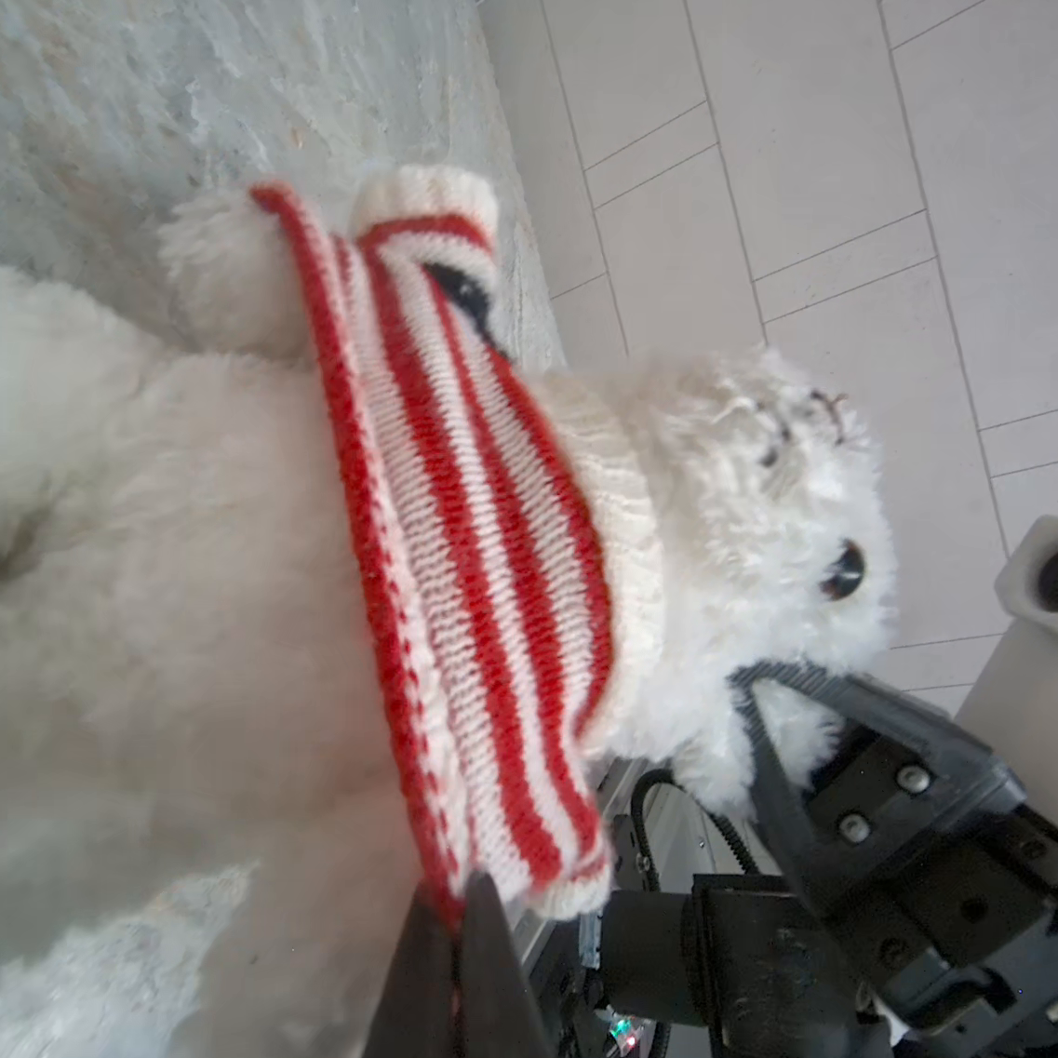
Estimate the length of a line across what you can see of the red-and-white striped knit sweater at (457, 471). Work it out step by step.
True size: about 16.7 cm
Endpoints: (383, 178), (568, 912)
Apparent size = sqrt((568 - 383)^2 + (912 - 178)^2) = 757 px
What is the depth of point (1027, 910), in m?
0.15
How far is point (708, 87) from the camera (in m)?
0.57
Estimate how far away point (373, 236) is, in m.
0.16
